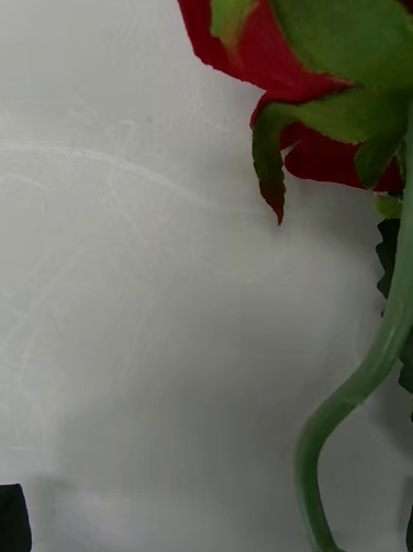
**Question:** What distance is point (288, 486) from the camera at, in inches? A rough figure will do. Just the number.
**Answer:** 4

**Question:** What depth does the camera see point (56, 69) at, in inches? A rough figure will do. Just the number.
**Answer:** 4

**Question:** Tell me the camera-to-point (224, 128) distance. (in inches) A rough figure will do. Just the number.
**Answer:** 4

